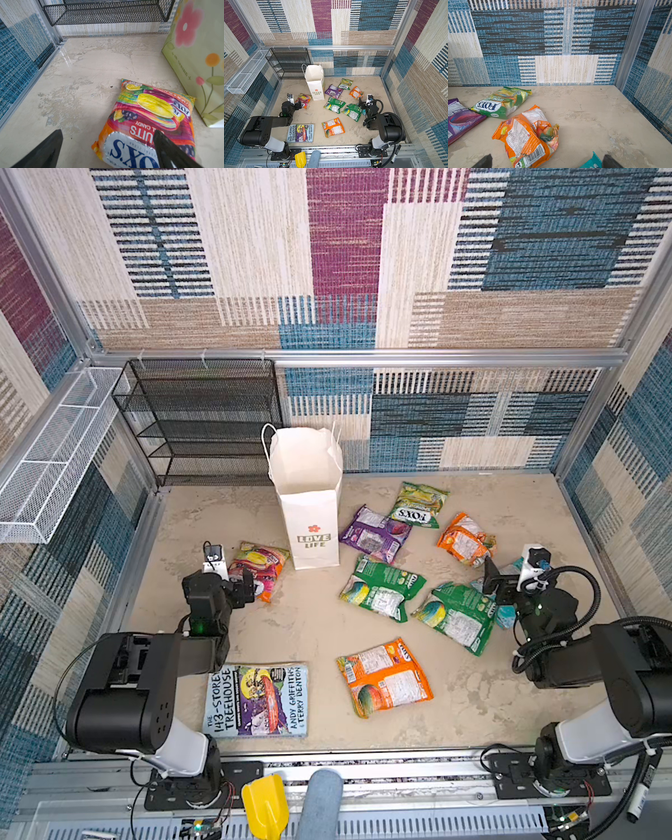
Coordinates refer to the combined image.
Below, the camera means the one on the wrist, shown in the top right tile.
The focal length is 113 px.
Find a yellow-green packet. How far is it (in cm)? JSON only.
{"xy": [501, 103], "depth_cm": 30.1}
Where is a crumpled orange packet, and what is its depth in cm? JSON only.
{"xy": [527, 138], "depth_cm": 19.4}
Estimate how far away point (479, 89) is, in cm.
45.3
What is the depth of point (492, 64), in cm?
47.2
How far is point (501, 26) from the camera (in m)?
0.405
